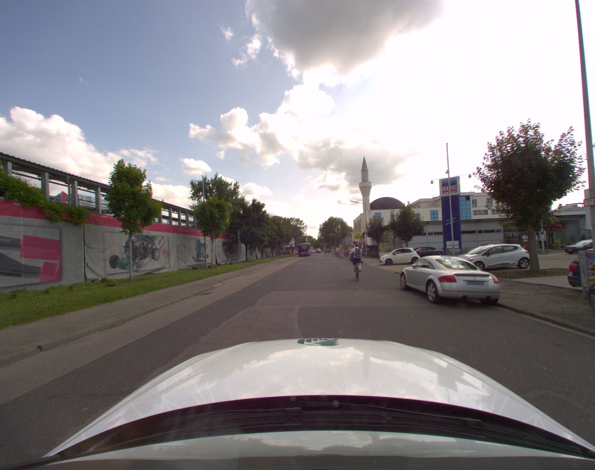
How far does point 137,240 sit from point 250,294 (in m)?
13.5

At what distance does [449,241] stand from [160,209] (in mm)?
18426

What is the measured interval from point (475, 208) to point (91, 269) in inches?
3141

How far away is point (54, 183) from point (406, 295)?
65.9 ft

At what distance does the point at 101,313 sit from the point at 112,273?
10.1 meters

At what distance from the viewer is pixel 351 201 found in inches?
1521

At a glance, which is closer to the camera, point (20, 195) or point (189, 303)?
point (189, 303)

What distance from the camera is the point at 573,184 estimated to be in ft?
31.6

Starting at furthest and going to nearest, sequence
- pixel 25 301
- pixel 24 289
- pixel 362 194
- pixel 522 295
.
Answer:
pixel 362 194 > pixel 24 289 > pixel 25 301 > pixel 522 295

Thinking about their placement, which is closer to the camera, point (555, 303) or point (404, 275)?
point (555, 303)

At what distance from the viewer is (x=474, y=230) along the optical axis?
134ft

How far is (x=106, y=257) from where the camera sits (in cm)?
1608

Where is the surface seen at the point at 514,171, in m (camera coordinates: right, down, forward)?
(9.93, -2.85, 10.80)

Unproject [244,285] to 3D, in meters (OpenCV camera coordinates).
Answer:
(-2.73, 2.60, 13.08)

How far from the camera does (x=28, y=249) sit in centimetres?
1205

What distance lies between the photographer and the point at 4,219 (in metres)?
11.3

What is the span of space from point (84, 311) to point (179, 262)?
620 inches

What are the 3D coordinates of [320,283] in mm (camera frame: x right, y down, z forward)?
(1109, 2218, 11374)

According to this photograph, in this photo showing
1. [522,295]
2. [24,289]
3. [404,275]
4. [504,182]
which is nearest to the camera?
[522,295]

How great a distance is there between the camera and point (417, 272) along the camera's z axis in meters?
7.88

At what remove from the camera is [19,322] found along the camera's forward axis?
696cm

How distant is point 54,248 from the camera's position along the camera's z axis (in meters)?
13.2

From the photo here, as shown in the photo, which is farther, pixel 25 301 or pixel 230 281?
pixel 230 281
